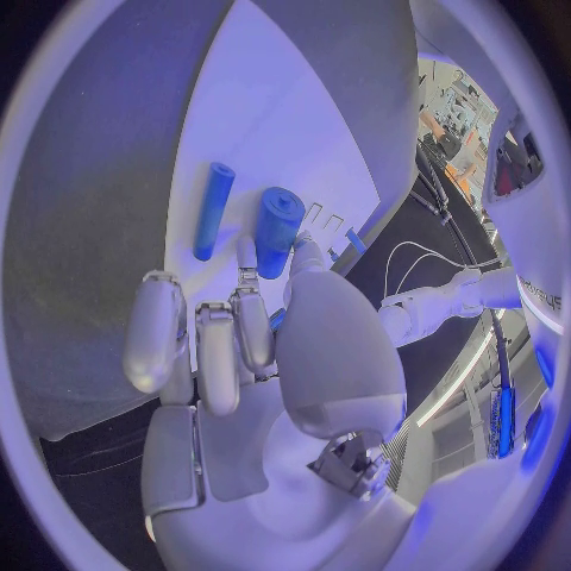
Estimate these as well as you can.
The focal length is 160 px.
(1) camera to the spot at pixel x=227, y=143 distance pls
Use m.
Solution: 0.071 m.
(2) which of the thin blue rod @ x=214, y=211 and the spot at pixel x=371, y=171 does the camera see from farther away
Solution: The spot at pixel x=371, y=171.
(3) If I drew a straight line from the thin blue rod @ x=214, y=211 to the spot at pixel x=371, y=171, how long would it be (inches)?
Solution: 9.0 in.
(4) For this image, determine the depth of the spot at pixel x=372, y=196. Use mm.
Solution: 261 mm.
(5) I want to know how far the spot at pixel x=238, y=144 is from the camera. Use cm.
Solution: 7.5 cm.
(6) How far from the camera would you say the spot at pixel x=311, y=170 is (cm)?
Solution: 12.4 cm.
